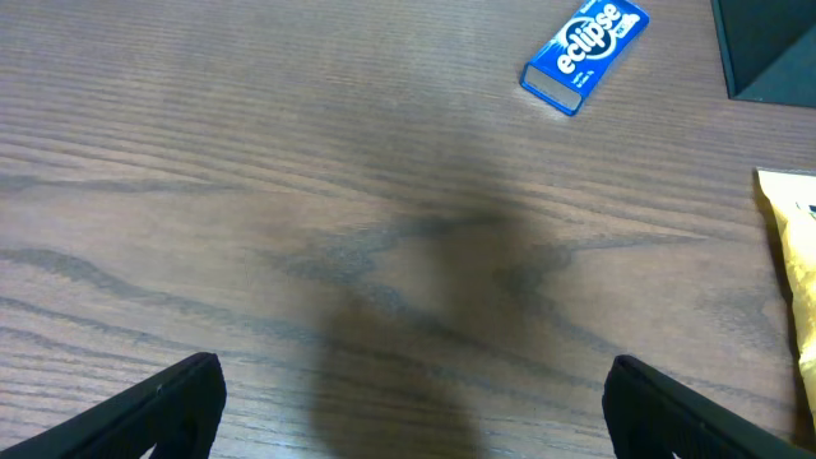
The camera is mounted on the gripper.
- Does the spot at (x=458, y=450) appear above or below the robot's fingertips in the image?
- Below
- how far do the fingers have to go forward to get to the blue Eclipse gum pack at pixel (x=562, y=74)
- Roughly 0.171 m
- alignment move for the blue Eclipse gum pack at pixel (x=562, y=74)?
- Right by 0.083 m / up by 0.050 m
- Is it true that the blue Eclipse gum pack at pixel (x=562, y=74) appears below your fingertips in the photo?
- No
